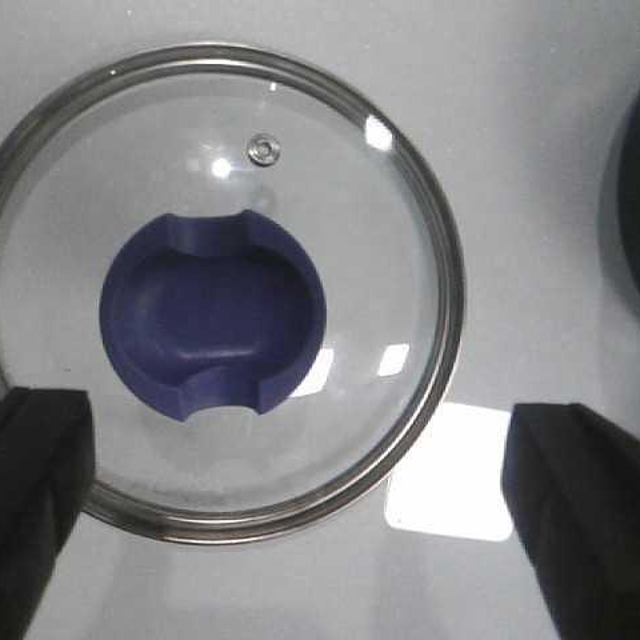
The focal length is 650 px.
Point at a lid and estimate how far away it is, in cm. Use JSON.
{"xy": [208, 243], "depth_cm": 18.2}
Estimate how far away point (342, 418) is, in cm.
24.5
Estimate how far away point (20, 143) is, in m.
0.223
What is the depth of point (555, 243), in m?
0.248
